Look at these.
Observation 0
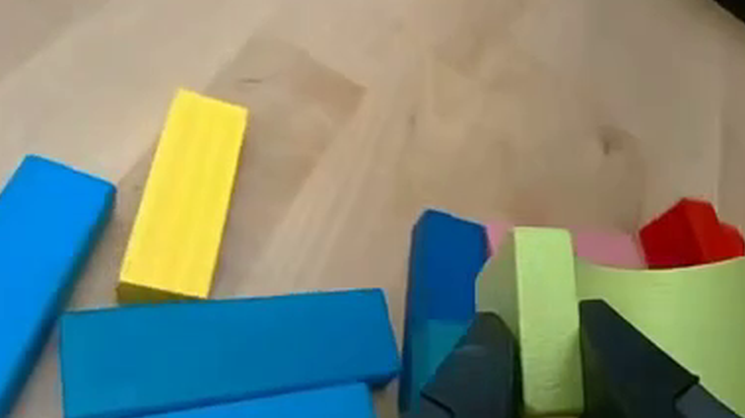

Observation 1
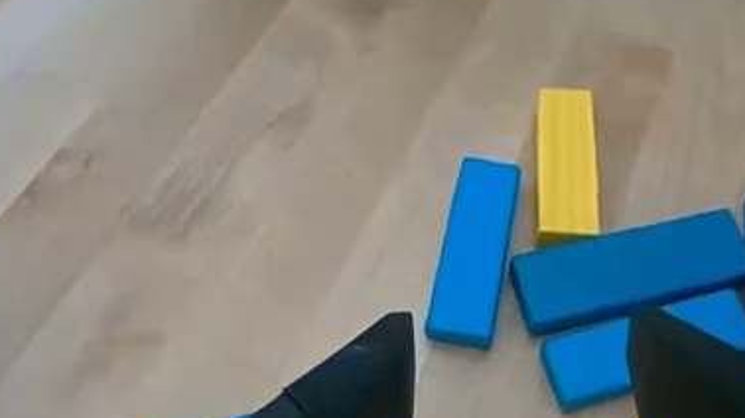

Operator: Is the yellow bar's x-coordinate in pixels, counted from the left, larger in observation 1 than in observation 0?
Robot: Yes.
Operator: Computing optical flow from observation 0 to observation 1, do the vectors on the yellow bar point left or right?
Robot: Right.
